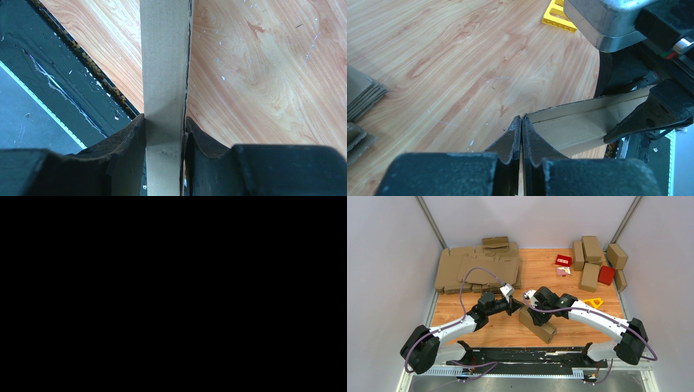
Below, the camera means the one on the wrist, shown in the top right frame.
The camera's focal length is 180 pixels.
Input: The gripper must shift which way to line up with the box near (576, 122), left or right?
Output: To line up with the box near (576, 122), the gripper must shift right.
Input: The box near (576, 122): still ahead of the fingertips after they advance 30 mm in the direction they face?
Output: Nope
